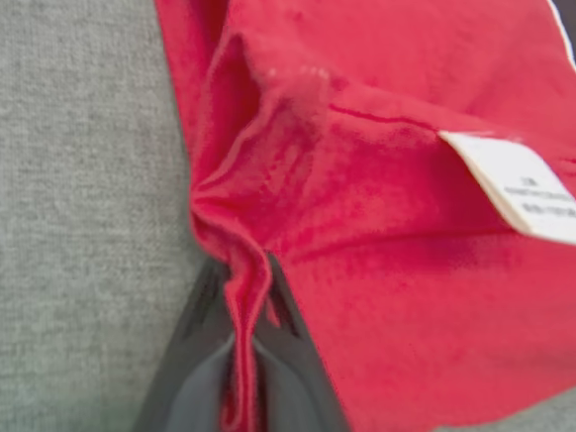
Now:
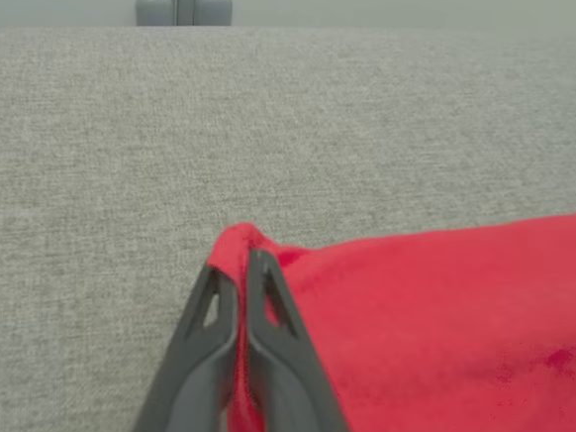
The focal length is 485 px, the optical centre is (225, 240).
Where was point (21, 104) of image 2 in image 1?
out of view
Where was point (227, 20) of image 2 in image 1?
out of view
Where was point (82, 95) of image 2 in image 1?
out of view
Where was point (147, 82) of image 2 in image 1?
out of view
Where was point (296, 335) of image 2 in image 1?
on the gripper
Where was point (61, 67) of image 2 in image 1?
out of view
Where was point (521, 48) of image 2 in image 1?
out of view
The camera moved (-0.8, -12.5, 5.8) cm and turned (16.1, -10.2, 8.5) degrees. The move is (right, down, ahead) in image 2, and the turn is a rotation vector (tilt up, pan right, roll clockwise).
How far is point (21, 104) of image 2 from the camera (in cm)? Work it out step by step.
Same point in image 1: out of view, so can't triangulate
Depth by eye: about 17.4 cm
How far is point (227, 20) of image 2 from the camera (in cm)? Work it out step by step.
Same point in image 1: out of view, so can't triangulate
Depth by eye: about 54.6 cm
